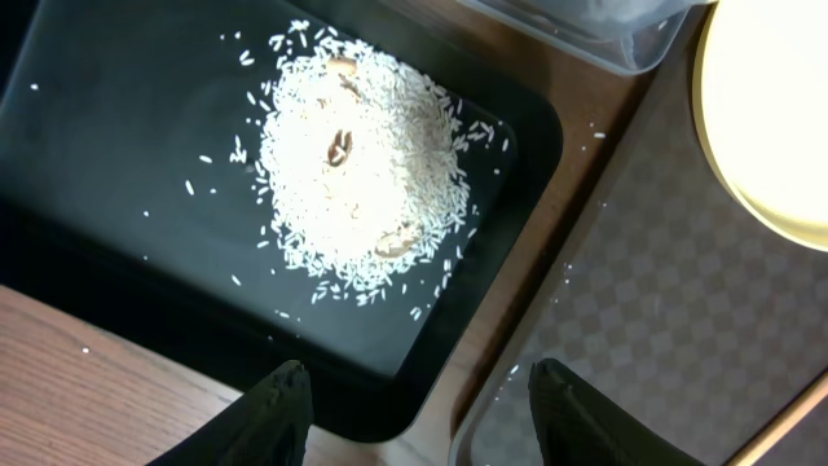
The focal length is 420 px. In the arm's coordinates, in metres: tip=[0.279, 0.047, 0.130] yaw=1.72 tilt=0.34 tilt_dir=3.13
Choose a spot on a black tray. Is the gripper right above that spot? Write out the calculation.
Black tray: at (136, 105)
Spot straight below the gripper: (402, 265)
Offset right in the image ~ -0.138 m
Offset up in the image ~ 0.084 m
Image right, in the arm's axes = (cos(yaw), sin(yaw)) = (cos(1.72), sin(1.72)) = (-0.149, 0.989)
Image up, in the arm's axes = (-sin(yaw), cos(yaw)) = (-0.989, -0.149)
Move = offset right * image right + offset up * image up = -0.138 * (-0.149, 0.989) + 0.084 * (-0.989, -0.149) = (-0.063, -0.149) m
New position = tip + move = (0.279, 0.047) + (-0.063, -0.149) = (0.216, -0.102) m
Length of the move = sqrt((-0.063)**2 + (-0.149)**2) = 0.162 m
Lined up (within 0.02 m)? 0.162 >= 0.02, so no
